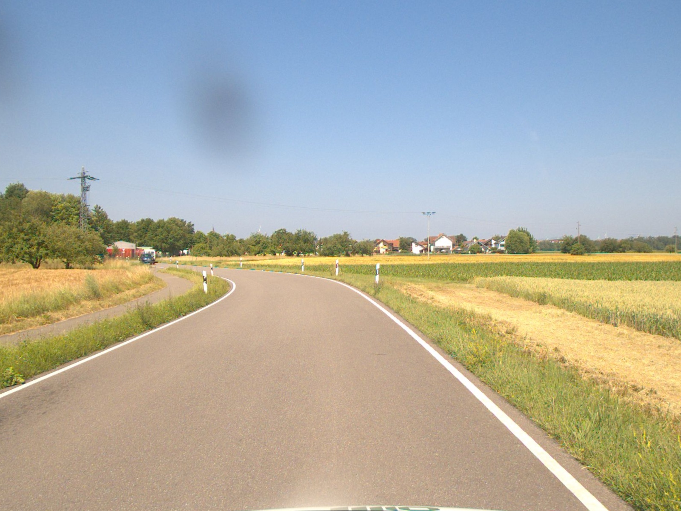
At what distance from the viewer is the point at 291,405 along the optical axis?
7056mm

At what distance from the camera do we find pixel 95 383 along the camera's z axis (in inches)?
344

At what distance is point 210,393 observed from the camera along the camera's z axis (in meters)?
7.70

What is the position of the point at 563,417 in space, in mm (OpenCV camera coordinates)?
(1938, 1341, 5964)

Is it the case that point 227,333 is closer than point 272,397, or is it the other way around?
point 272,397

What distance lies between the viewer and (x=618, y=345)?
15.1m

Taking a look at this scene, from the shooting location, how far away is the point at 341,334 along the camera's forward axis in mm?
12801

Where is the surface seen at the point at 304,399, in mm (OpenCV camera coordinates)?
(-383, 1439, 7238)

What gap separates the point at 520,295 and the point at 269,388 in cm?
2625

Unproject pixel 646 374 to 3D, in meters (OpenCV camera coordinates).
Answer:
(5.02, 1.86, 11.21)

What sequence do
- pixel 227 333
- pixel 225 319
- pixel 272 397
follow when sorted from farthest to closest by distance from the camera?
pixel 225 319
pixel 227 333
pixel 272 397

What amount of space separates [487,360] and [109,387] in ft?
15.5

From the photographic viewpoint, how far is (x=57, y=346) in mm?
10984

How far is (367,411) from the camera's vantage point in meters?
6.61

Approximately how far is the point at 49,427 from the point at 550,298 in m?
24.4

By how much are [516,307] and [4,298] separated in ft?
61.4

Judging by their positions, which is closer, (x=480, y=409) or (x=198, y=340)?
(x=480, y=409)

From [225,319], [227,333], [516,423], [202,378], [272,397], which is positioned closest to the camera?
[516,423]

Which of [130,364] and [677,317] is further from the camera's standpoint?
[677,317]

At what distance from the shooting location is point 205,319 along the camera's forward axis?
695 inches

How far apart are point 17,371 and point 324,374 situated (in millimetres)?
4139

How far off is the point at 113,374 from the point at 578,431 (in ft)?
21.0

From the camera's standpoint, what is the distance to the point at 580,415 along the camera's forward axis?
19.3 ft
